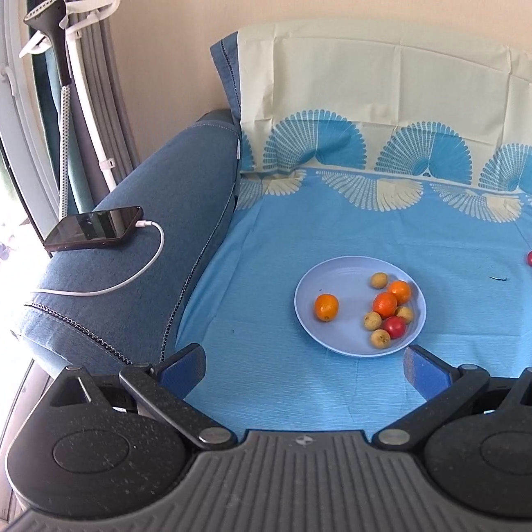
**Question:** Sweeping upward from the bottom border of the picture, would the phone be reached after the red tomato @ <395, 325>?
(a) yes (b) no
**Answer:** (a)

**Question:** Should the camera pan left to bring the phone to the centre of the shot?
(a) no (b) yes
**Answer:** (b)

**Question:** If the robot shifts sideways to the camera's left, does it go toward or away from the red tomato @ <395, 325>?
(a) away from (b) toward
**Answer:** (a)

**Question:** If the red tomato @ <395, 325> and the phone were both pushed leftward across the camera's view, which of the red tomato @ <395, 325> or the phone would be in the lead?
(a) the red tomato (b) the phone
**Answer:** (b)

